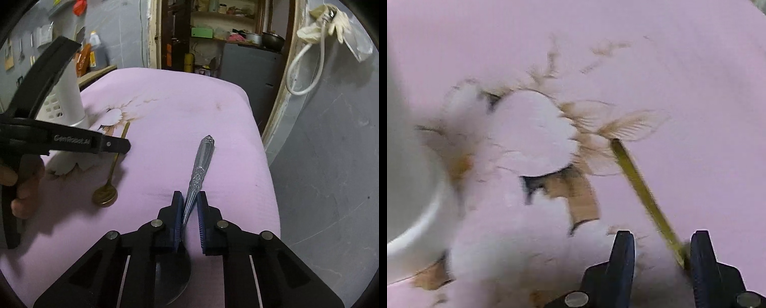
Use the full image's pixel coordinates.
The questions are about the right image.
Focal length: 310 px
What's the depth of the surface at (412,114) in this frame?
Roughly 15.5 cm.
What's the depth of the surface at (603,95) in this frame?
Roughly 16.9 cm.
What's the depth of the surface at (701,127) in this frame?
Roughly 16.1 cm.
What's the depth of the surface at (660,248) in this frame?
Roughly 12.5 cm.
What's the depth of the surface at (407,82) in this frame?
Roughly 16.6 cm.
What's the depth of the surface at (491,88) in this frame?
Roughly 16.6 cm.
